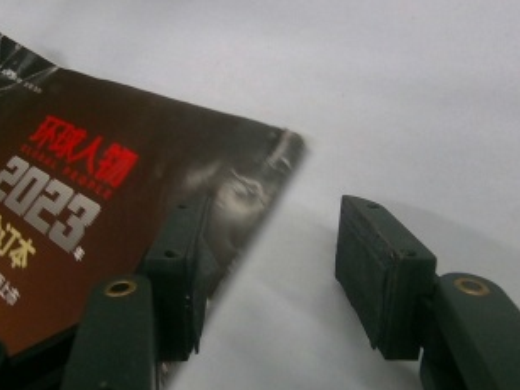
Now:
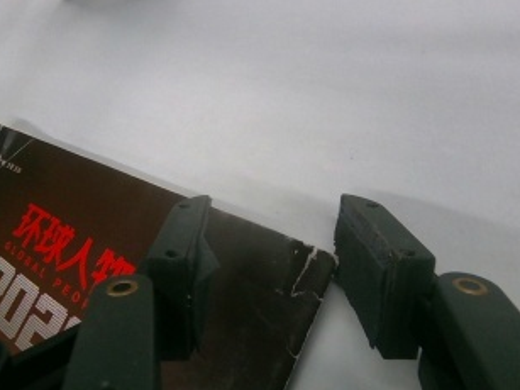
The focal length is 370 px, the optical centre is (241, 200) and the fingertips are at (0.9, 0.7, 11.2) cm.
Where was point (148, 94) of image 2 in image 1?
[172, 40]
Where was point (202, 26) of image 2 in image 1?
out of view
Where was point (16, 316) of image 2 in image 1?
[26, 198]
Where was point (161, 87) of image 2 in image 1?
[185, 35]
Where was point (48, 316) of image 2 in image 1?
[55, 195]
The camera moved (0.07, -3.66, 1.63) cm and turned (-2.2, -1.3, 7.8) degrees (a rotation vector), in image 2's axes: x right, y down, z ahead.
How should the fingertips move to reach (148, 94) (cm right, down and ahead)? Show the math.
Same point in image 1: (172, 40)
Lens distortion: small
Corrected for the turn = (172, 40) rotated by (2.2, 1.3, -7.8) degrees = (157, 34)
Parallax in y = 34 − 94 = -60 px
Pixels from centre = 34 − 200 = -166 px
Depth = (focal length × move down − pixels from centre × move ahead) / parallax = (370 × (-3.66) − (-166) × 1.63) / (-60) = (-1354.2 − (-270.58)) / (-60) = -1083.62 / (-60) = 18.1 cm
Right of the camera = (x − centre x) × depth / focal length = (148 − 241) × 18.1 / 370 = -4.5 cm
Down from the camera = (y − centre y) × depth / focal length = (94 − 200) × 18.1 / 370 = -5.2 cm
Offset = (right, down, depth) − fingertips = (-4.5, -5.2, 18.1) − (0.9, 0.7, 11.2) = (-5.4, -5.9, 6.9) cm
If I closed now, would that point be between the fingertips? no
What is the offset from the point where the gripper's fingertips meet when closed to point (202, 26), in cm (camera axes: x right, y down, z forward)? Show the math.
Same point in image 1: out of view, so can't triangulate
Depth by eye ≈ 17.6 cm
Right of the camera = (x − centre x) × depth / focal length = (202 − 241) × 17.6 / 370 = -1.9 cm
Down from the camera = (y − centre y) × depth / focal length = (26 − 200) × 17.6 / 370 = -8.3 cm
Offset = (right, down, depth) − fingertips = (-1.9, -8.3, 17.6) − (0.9, 0.7, 11.2) = (-2.8, -9.0, 6.4) cm
If I closed now, would that point be between the fingertips? no
